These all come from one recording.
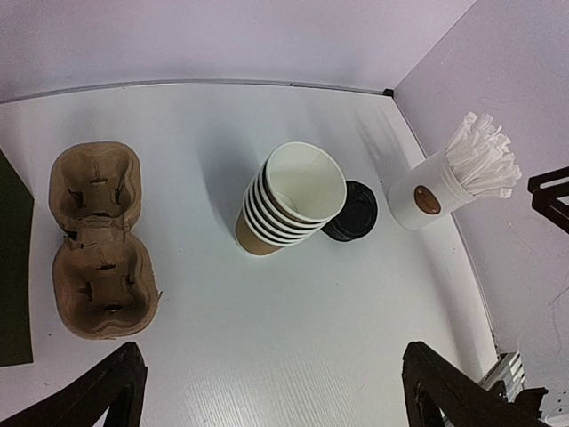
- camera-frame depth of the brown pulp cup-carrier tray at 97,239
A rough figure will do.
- About 265mm from the camera.
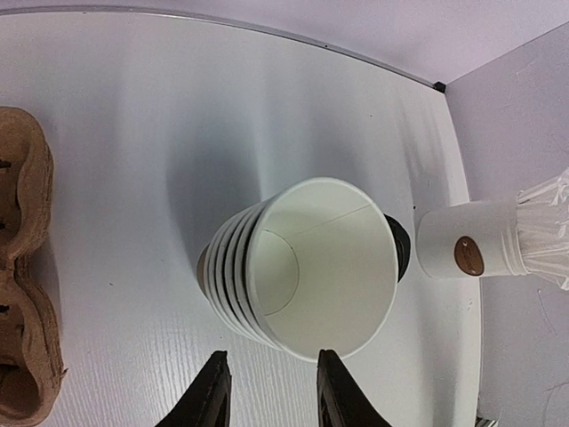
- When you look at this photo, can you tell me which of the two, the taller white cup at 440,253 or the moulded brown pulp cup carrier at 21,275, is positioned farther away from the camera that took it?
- the taller white cup
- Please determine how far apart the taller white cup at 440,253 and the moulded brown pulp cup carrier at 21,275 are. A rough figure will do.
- Somewhere around 440mm.
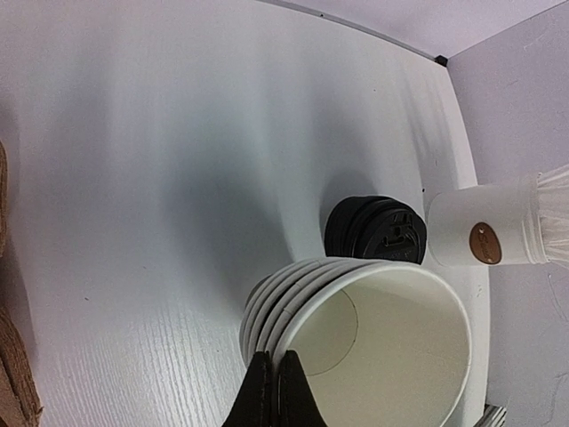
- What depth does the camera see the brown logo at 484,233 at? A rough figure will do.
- The brown logo at 484,233 sits about 285mm away.
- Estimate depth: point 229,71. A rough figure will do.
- Its depth is about 263mm.
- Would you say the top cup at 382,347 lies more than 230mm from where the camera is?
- No.
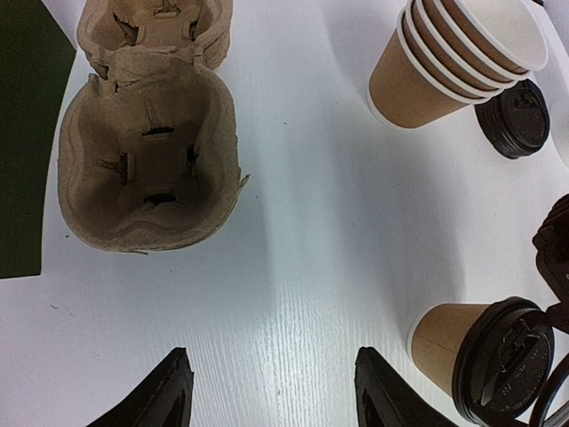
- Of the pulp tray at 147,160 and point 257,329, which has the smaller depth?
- Closer: the pulp tray at 147,160
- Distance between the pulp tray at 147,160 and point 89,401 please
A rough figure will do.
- My estimate is 209mm.
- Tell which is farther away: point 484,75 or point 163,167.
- Point 163,167 is deeper.
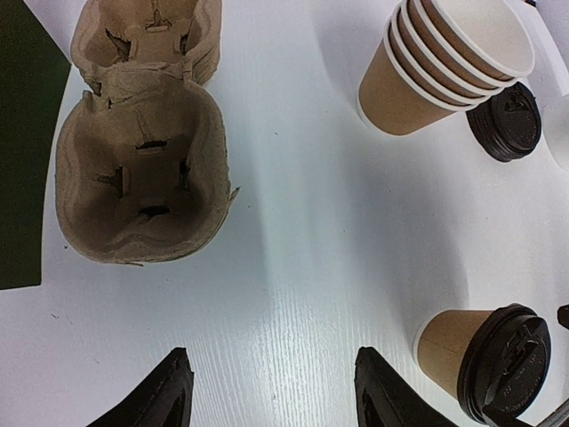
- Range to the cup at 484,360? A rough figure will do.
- 139mm, roughly.
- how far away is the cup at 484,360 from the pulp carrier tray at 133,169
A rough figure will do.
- 262mm
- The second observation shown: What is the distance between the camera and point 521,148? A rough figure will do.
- The depth is 419mm.
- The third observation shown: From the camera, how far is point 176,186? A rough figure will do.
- It's about 226mm away.
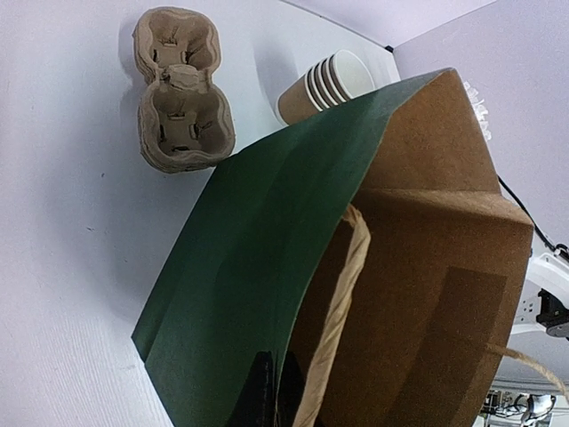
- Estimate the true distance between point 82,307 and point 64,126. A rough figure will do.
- Just about 203mm.
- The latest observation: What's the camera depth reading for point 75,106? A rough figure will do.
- Roughly 288mm from the viewpoint.
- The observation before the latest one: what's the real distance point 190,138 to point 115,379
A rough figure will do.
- It comes to 202mm.
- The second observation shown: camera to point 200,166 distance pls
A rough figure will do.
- Roughly 281mm from the viewpoint.
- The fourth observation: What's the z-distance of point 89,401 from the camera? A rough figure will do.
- 187mm or so.
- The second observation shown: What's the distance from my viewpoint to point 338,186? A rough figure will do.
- The depth is 151mm.
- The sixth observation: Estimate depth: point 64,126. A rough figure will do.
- 279mm or so.
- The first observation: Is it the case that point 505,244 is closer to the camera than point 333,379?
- No.
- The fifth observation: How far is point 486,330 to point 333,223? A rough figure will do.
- 142mm
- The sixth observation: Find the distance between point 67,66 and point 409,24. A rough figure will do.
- About 822mm.
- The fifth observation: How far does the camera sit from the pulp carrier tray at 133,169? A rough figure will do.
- 191mm or so.
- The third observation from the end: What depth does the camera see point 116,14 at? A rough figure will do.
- 167mm from the camera.
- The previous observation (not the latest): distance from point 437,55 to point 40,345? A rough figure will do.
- Around 367mm.
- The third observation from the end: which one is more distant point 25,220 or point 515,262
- Point 515,262 sits farther back.
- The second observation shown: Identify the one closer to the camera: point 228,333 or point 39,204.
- Looks like point 39,204.
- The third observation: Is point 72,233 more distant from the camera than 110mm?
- Yes.
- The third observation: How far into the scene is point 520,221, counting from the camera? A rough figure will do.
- It's about 246mm away.
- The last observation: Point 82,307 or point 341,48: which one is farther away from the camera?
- Point 341,48, I'd say.
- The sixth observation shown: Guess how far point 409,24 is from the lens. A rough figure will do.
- 685mm.
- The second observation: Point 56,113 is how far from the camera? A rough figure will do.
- Close to 224mm.
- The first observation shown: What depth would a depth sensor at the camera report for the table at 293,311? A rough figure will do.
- About 393mm from the camera.
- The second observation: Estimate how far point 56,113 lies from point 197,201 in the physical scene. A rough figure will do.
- Best guess: 166mm.
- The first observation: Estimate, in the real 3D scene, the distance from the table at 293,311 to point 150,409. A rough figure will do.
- About 226mm apart.
